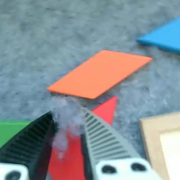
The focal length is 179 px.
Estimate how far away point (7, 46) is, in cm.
14.0
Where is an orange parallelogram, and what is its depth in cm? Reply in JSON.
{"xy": [101, 73], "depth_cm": 12.2}
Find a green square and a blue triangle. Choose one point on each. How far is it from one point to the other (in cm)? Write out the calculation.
Green square: pixel (2, 138), depth ≈ 12.8 cm
Blue triangle: pixel (174, 36), depth ≈ 11.9 cm
Difference across the image ≈ 13.6 cm
Depth difference = 12.8 - 11.9 = 0.9 cm
Total distance = sqrt(difference across the image^2 + depth difference^2) = sqrt(13.6^2 + 0.9^2) = 13.6 cm
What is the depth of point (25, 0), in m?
0.141
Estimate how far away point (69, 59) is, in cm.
13.5
